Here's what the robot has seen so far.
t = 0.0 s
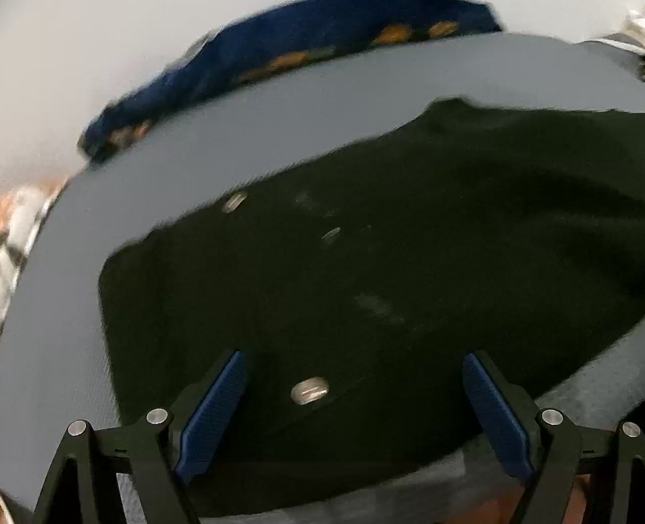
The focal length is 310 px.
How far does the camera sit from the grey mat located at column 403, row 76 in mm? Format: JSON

{"answer_mm": 340}

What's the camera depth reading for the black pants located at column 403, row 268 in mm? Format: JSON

{"answer_mm": 153}

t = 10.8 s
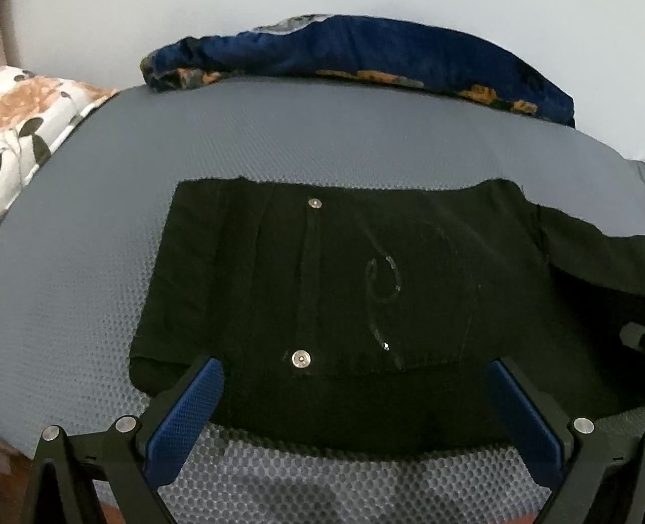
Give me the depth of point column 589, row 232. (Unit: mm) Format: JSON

{"answer_mm": 230}

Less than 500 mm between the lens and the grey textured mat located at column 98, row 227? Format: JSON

{"answer": true}

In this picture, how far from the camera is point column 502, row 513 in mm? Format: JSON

{"answer_mm": 119}

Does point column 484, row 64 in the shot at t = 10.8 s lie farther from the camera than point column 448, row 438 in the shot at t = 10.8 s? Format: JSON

{"answer": true}

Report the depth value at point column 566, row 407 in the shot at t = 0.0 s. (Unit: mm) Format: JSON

{"answer_mm": 100}

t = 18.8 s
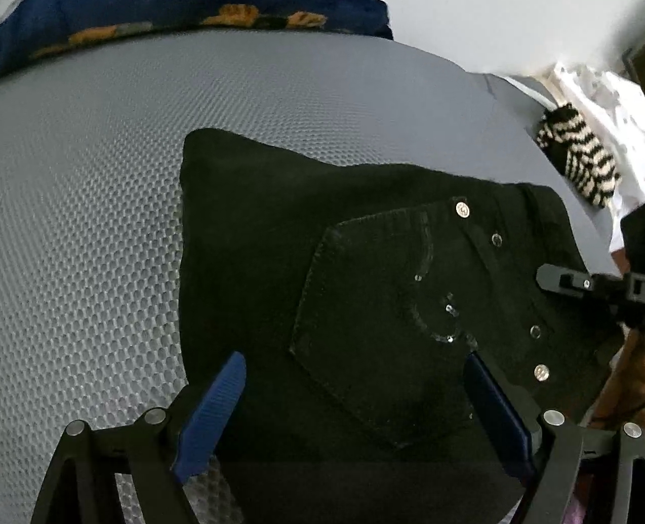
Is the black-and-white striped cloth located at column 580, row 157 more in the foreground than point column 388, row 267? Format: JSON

{"answer": false}

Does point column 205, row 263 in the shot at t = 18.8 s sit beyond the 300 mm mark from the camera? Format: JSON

{"answer": false}

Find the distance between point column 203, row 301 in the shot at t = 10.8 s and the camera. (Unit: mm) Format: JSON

{"answer_mm": 175}

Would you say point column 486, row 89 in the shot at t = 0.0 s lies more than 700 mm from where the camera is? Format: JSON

{"answer": false}

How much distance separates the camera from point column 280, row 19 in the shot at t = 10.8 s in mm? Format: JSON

{"answer_mm": 447}

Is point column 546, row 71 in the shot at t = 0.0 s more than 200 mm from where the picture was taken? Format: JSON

{"answer": true}

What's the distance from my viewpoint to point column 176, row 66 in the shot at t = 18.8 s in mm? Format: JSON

{"answer_mm": 240}

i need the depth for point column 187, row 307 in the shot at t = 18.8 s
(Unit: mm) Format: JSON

{"answer_mm": 134}

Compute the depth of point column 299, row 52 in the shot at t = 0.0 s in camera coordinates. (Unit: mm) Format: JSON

{"answer_mm": 413}

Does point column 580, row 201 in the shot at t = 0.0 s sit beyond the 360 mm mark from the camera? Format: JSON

{"answer": false}

